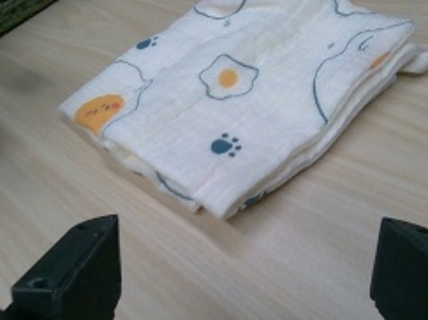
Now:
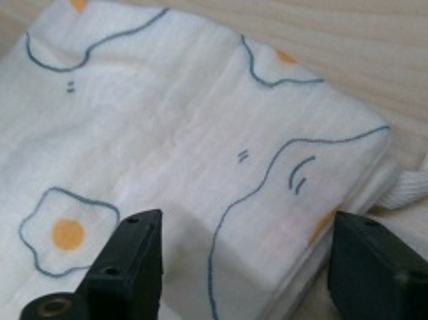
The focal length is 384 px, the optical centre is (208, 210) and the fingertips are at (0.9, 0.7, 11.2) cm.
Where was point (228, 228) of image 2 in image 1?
[324, 67]
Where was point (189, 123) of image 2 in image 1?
[299, 34]
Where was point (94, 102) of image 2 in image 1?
[247, 22]
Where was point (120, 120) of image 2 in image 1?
[263, 26]
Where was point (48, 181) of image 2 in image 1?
[220, 51]
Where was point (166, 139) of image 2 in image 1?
[286, 39]
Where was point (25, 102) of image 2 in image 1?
[196, 32]
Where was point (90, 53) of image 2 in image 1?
[244, 3]
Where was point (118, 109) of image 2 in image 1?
[262, 22]
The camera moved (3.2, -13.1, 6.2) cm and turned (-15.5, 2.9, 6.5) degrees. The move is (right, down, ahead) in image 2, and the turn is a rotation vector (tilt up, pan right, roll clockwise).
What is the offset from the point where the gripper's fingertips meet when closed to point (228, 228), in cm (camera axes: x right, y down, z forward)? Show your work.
In image 1: (324, 67)
Lens distortion: small
Corrected for the turn = (324, 67) rotated by (15.5, -2.9, -6.5) degrees = (294, -79)
Disparity in y = -79 - 228 = -307 px
Pixels from centre = -79 - 210 = -289 px
Depth = (focal length * move down - pixels from centre * move ahead) / disparity = (384 * (-13.1) - (-289) * 6.2) / (-307) = (-5030.4 - (-1791.8)) / (-307) = -3238.6 / (-307) = 10.5 cm
Right of the camera = (x - centre x) * depth / focal length = (228 - 208) * 10.5 / 384 = 0.5 cm
Down from the camera = (y - centre y) * depth / focal length = (228 - 210) * 10.5 / 384 = 0.5 cm
From the fingertips = (right, down, depth) - fingertips = (0.5, 0.5, 10.5) - (0.9, 0.7, 11.2) = (-0.4, -0.2, -0.7) cm
If I closed now, would that point be between the fingertips? yes
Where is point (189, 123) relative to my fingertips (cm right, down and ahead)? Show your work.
In image 1: (299, 34)
Lens distortion: small
Corrected for the turn = (299, 34) rotated by (15.5, -2.9, -6.5) degrees = (263, -121)
Disparity in y = -121 - 123 = -244 px
Pixels from centre = -121 - 210 = -331 px
Depth = (focal length * move down - pixels from centre * move ahead) / disparity = (384 * (-13.1) - (-331) * 6.2) / (-244) = (-5030.4 - (-2052.2)) / (-244) = -2978.2 / (-244) = 12.2 cm
Right of the camera = (x - centre x) * depth / focal length = (189 - 208) * 12.2 / 384 = -0.6 cm
Down from the camera = (y - centre y) * depth / focal length = (123 - 210) * 12.2 / 384 = -2.8 cm
From the fingertips = (right, down, depth) - fingertips = (-0.6, -2.8, 12.2) - (0.9, 0.7, 11.2) = (-1.5, -3.5, 1.0) cm
If I closed now, would that point be between the fingertips? no
